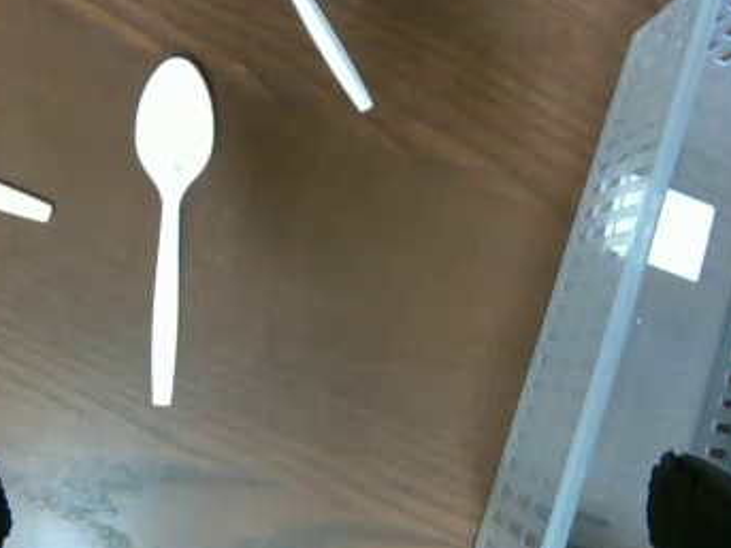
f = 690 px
(1) Estimate the distance from the camera to the point at column 486, row 212. Tell me briefly.
Solution: The point at column 486, row 212 sits about 37.7 cm away.
(2) Give me the range from the camera to the point at column 397, row 372. Use a full sentence.
Solution: The camera is 36.0 cm from the point at column 397, row 372.
(3) Can you tell how far the point at column 269, row 312 is from the camera? Tell me briefly.
Solution: Roughly 34.7 cm.
(4) depth of the point at column 461, row 448
Tell me briefly.
Solution: 36.4 cm, roughly.
(5) What's the distance from my viewpoint to the point at column 5, row 129? Tell me briefly.
Solution: Roughly 32.3 cm from the viewpoint.
(6) How far apart, point to point, are the point at column 461, row 448 and the point at column 486, row 212? Tell me briefly.
Solution: ~12.5 cm
(7) In three-dimensional space, how far apart are the point at column 269, row 312 and the point at column 5, row 129? Tell me briefly.
Solution: approx 15.8 cm
